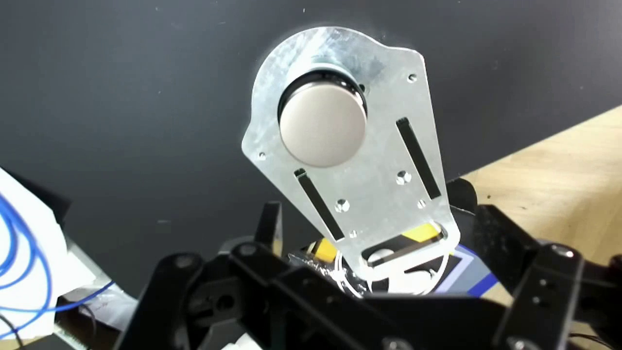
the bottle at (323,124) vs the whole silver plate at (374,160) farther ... whole silver plate
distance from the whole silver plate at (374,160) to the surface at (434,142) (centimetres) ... 6.0
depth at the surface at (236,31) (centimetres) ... 32.1
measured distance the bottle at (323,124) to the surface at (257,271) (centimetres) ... 13.7
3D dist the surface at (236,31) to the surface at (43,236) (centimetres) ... 35.1
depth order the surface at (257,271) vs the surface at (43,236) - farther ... surface at (43,236)
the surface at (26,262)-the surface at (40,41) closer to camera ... surface at (40,41)
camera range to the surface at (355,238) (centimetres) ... 39.8
